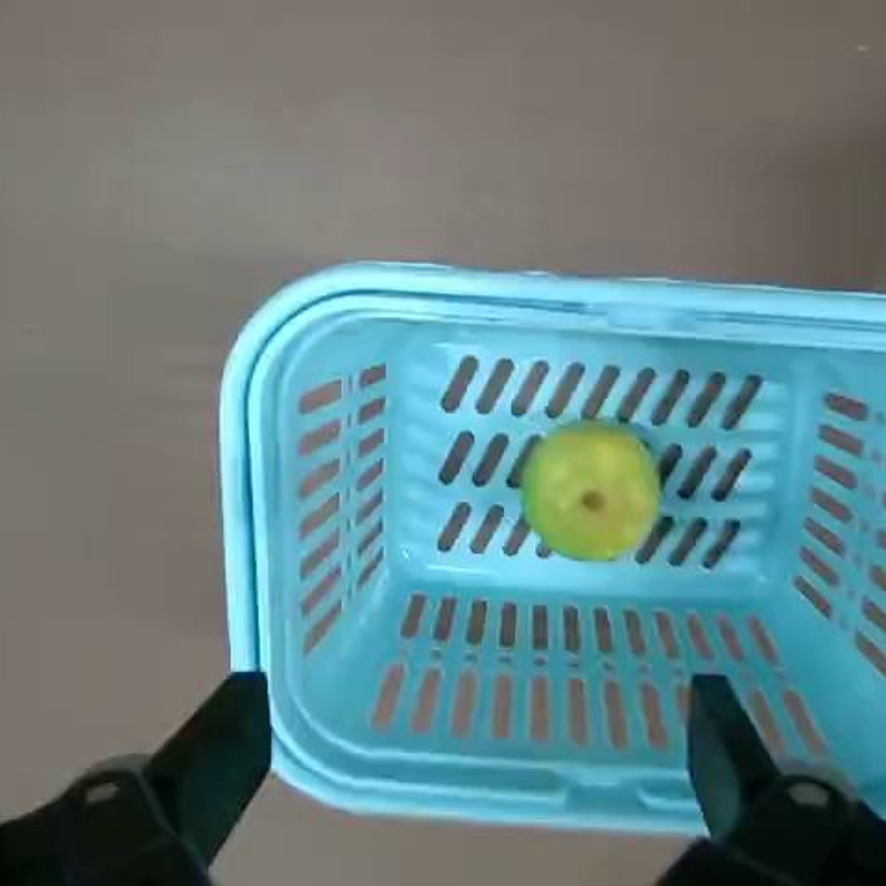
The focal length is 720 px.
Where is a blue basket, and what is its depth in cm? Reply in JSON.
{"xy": [646, 290], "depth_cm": 26.3}
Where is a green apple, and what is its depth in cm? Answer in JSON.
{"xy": [593, 490], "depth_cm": 39.1}
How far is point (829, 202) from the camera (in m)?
0.42
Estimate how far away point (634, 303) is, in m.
0.26
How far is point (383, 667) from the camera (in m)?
0.38
